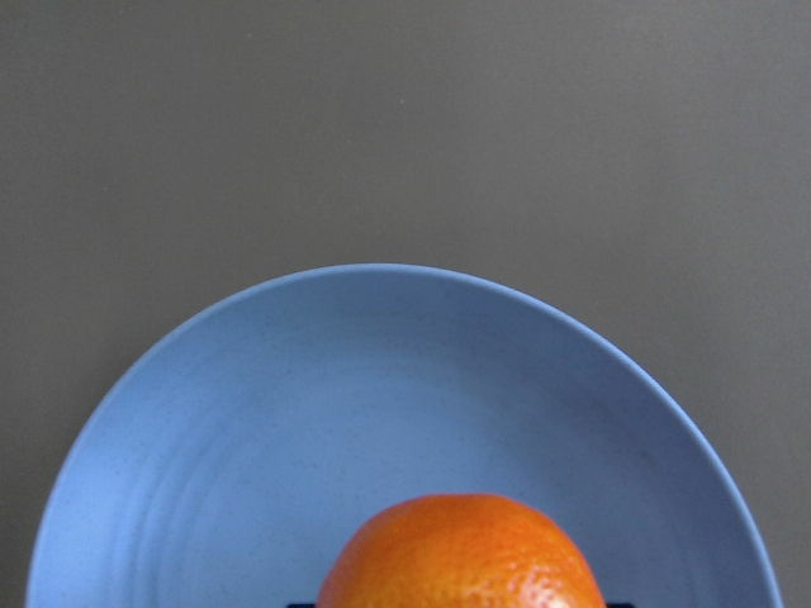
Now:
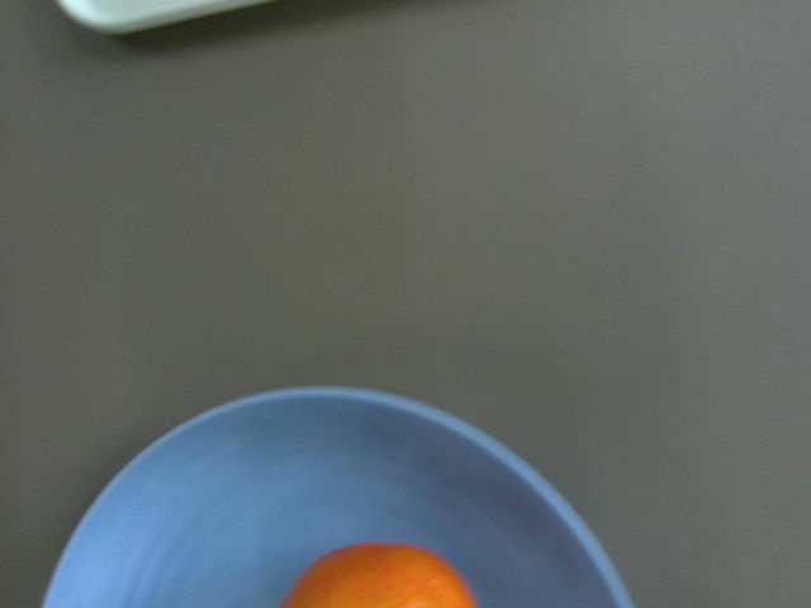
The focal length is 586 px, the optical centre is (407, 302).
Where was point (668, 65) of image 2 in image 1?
out of view
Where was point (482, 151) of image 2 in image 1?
[550, 31]
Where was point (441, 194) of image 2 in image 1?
[504, 78]
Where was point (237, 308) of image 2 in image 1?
[273, 204]
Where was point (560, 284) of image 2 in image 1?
[638, 173]
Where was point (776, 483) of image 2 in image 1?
out of view
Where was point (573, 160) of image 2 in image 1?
[652, 39]
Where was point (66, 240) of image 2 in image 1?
[83, 133]
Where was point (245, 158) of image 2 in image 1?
[285, 43]
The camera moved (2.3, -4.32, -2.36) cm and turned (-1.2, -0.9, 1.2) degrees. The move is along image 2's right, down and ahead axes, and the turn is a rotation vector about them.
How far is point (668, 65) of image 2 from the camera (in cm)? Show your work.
Match in image 1: out of view, so can't triangulate
Estimated depth ≈ 21.9 cm
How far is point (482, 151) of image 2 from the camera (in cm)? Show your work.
Match in image 1: (550, 31)
Lens distortion: small
Without the rotation = (550, 31) rotated by (1.2, 0.9, -1.2) degrees = (555, 12)
Parallax in y = 12 − 151 = -139 px
Pixels from centre = 12 − 302 = -290 px
Depth = (focal length × move down − pixels from centre × move ahead) / parallax = (586 × (-4.32) − (-290) × (-2.36)) / (-139) = (-2531.52 − 684.4) / (-139) = -3215.92 / (-139) = 23.1 cm
